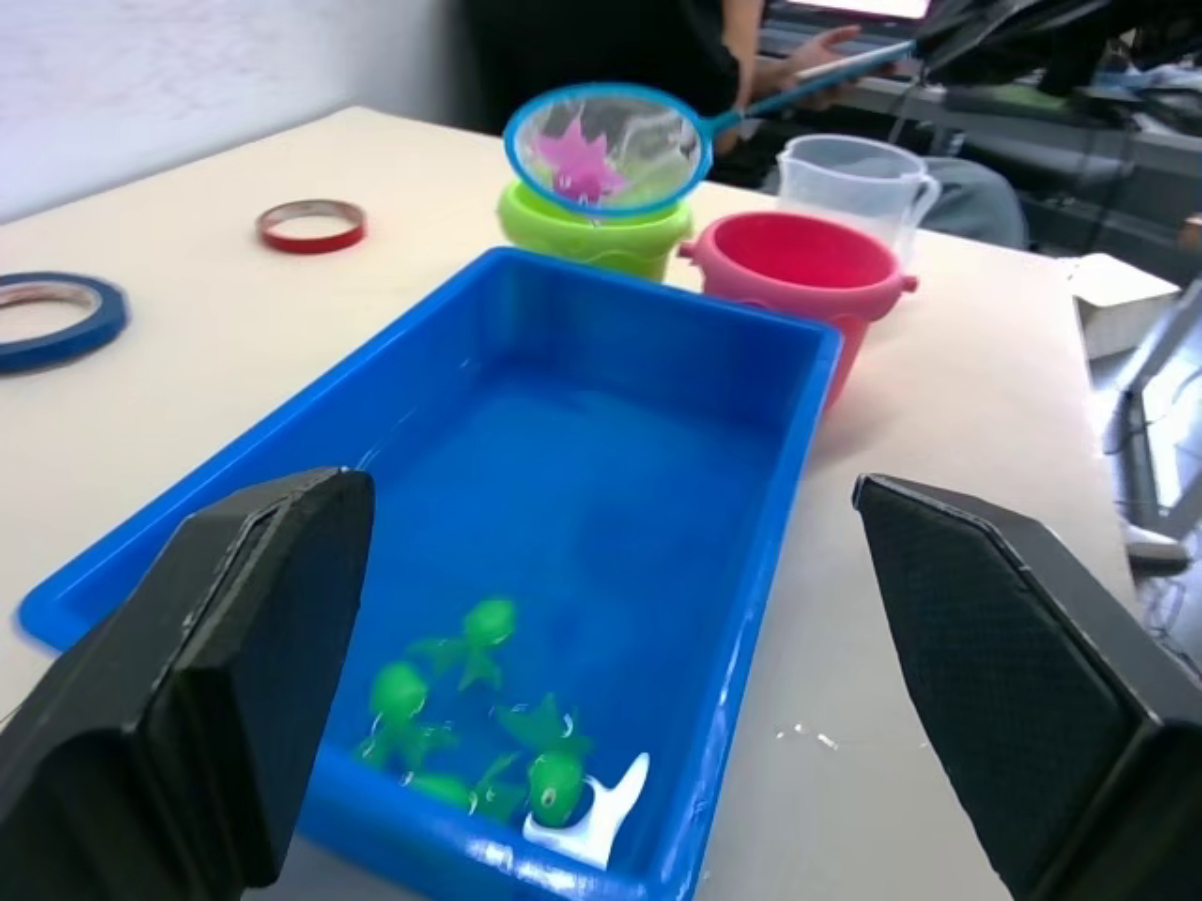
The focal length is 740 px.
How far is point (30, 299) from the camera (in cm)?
49.4
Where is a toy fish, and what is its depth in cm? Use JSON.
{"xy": [491, 620], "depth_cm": 27.6}
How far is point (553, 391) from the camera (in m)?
0.419
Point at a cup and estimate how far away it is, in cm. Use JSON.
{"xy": [891, 207], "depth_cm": 52.2}
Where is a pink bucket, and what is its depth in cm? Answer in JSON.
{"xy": [808, 267], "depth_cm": 46.5}
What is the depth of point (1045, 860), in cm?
6.3
